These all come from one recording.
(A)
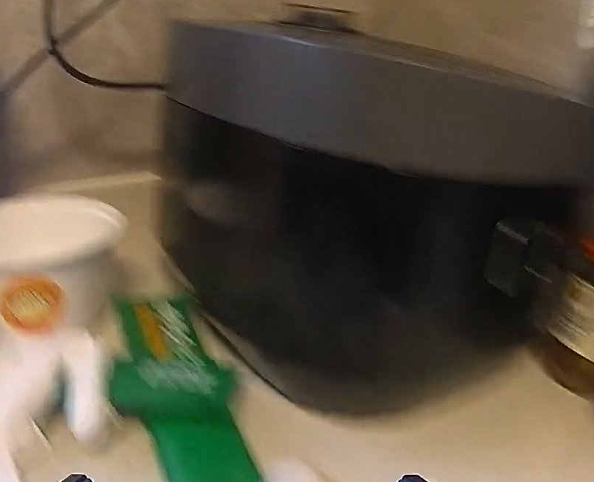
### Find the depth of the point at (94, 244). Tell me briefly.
Estimated at 0.342 m.

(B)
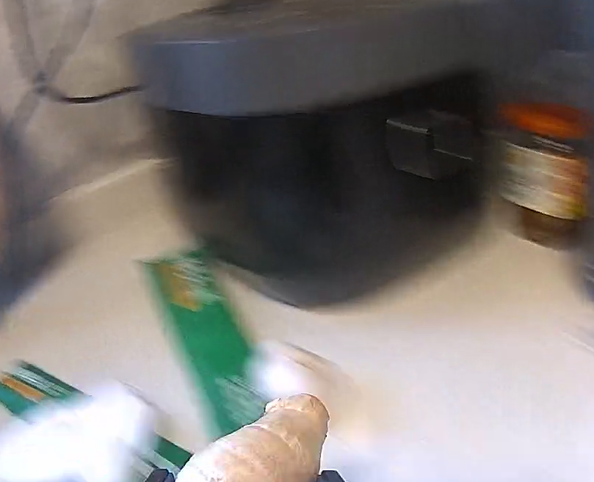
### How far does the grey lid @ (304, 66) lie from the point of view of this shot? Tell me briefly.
It's roughly 0.329 m from the lens.

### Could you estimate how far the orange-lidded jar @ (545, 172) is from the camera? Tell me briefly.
Looks like 0.422 m.

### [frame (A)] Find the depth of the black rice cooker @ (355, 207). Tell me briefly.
Around 0.281 m.

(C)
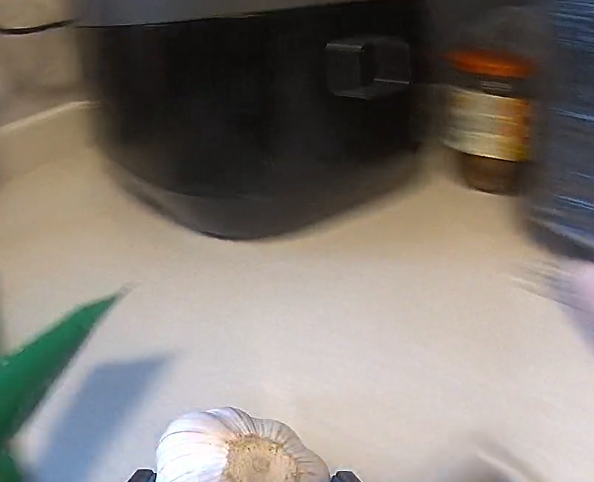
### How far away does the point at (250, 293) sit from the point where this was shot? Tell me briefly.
I'd estimate 0.347 m.

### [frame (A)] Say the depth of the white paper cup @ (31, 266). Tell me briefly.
0.315 m.

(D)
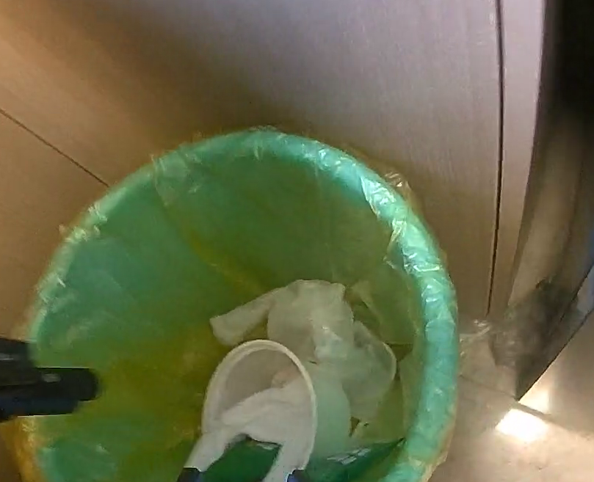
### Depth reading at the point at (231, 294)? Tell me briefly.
Maybe 0.518 m.

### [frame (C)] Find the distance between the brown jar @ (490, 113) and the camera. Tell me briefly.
0.411 m from the camera.

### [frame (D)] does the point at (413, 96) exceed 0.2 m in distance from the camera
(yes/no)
Yes.

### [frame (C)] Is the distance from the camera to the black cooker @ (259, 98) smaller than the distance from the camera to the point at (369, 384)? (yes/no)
No.

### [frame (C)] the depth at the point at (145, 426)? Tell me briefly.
It's roughly 0.256 m from the lens.

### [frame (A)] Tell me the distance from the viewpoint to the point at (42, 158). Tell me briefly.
0.508 m, roughly.

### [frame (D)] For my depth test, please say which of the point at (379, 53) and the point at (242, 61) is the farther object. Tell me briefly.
The farther one is the point at (242, 61).

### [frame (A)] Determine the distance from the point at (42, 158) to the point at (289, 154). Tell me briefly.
approx 0.334 m

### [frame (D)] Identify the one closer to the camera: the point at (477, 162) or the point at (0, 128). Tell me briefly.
The point at (477, 162), it seems.

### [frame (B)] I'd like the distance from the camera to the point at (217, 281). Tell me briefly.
0.487 m.

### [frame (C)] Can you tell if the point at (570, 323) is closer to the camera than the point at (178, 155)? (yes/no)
Yes.

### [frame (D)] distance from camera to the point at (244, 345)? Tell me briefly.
Close to 0.483 m.

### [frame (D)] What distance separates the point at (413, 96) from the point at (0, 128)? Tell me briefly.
About 0.342 m, straight-line.

